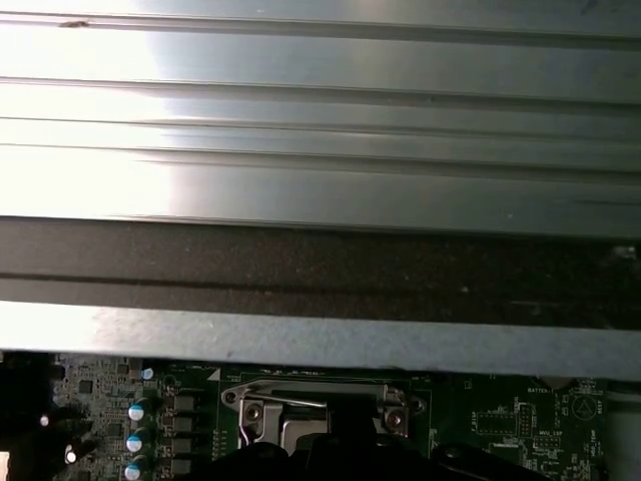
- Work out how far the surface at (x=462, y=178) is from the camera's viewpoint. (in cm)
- Around 23.2 centimetres
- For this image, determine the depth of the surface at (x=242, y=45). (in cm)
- Around 23.3 centimetres
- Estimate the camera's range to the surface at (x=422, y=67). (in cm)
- Around 23.1 centimetres
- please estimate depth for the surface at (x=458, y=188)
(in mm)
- Around 232 millimetres
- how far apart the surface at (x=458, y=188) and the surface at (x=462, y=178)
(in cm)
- Around 0.6 centimetres
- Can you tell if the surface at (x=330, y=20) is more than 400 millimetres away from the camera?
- No
